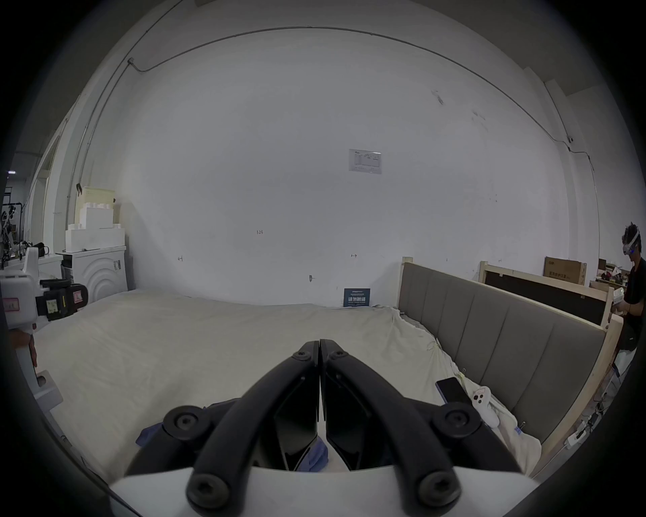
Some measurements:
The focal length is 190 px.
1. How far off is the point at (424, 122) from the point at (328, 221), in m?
approx. 1.146 m
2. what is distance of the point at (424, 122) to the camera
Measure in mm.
approx. 1121 mm
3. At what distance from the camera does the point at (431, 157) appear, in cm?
approx. 115.7 cm
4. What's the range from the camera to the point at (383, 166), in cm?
approx. 115.6 cm
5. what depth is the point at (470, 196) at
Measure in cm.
approx. 119.9 cm
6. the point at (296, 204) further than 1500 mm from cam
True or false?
false
